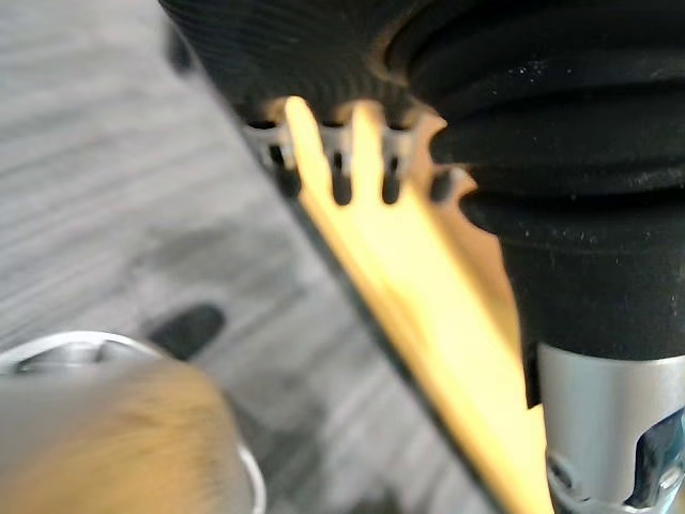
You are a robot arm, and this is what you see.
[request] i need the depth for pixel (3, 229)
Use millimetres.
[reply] Around 409 mm.
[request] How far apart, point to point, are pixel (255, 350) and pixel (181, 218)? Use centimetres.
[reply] Around 23.9 cm.
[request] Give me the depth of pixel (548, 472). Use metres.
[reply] Around 0.086 m.
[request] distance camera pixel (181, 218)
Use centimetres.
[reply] Around 50.9 cm.
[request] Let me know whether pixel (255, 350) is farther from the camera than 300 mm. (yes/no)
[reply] Yes.
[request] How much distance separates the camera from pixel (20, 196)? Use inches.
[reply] Around 16.7 in.
